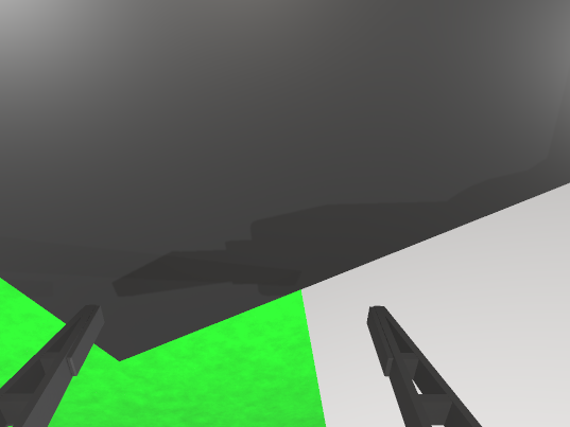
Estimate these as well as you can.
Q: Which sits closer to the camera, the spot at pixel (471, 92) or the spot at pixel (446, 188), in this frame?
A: The spot at pixel (471, 92).
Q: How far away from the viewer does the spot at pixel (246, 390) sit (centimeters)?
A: 146 cm.
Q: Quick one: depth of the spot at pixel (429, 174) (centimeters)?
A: 14 cm.
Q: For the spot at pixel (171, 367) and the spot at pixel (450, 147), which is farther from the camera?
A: The spot at pixel (171, 367).
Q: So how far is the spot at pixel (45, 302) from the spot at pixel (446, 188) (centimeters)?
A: 17 cm.
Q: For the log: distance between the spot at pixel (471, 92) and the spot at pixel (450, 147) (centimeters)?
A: 2 cm.
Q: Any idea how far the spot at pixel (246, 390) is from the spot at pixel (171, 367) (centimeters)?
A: 32 cm.
